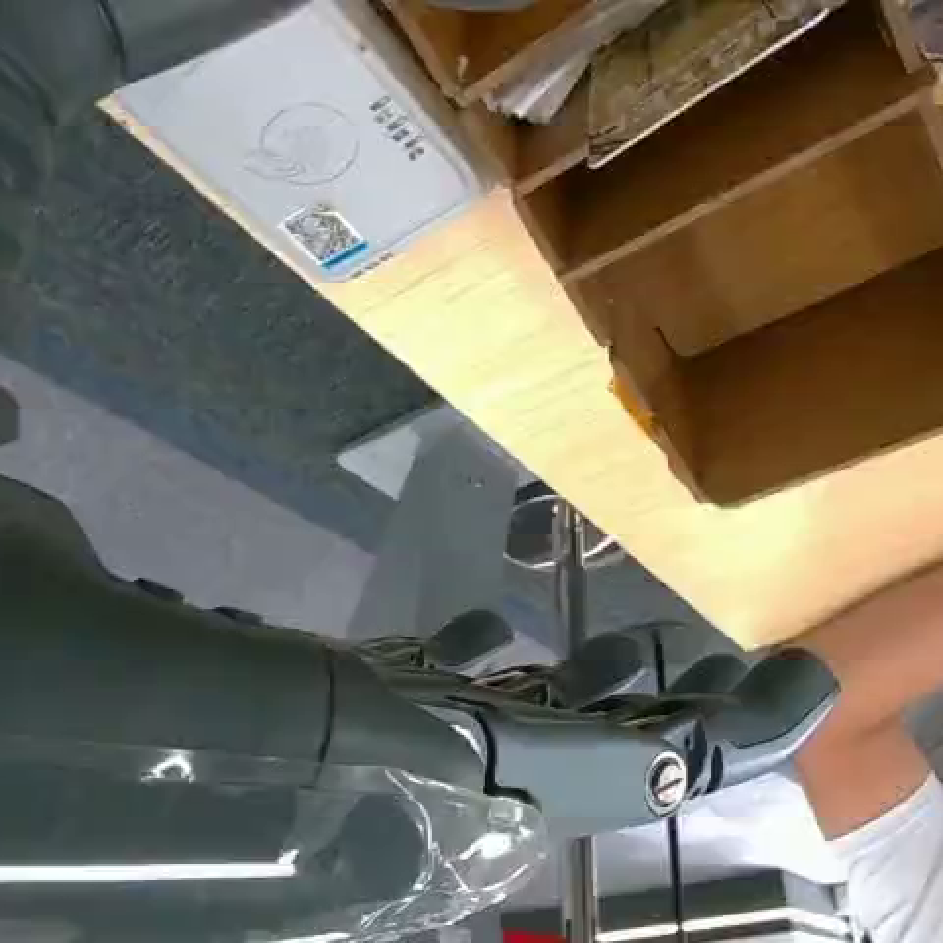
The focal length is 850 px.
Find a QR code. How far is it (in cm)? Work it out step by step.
Location: (319, 226)
Edges: (301, 211), (348, 258)
Size in pixels = √((348 − 301)² + (258 − 211)²) = 66 px
Real size ≈ 2.3 cm
Distance from the camera = focal length × real size / size in pixels = 850 × 2.3 / 66 = 29.6 cm
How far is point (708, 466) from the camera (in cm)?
26.5
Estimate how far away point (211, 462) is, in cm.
170.5
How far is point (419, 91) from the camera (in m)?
0.267
